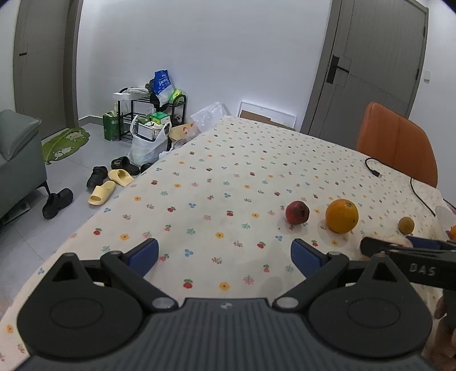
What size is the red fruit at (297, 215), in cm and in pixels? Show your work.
Physical span ≈ 2.4 cm
Opposite edges: (294, 201), (300, 224)
Span in the image = √((300 − 294)² + (224 − 201)²) = 24 px
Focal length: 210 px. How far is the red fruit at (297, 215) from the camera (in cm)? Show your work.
Distance = focal length × physical span / span in the image = 210 × 2.4 / 24 = 21.0 cm
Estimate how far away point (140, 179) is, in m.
0.23
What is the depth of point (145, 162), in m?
1.59
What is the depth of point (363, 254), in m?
0.17
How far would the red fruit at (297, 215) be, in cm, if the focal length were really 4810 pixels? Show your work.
Distance = focal length × physical span / span in the image = 4810 × 2.4 / 24 = 481.0 cm
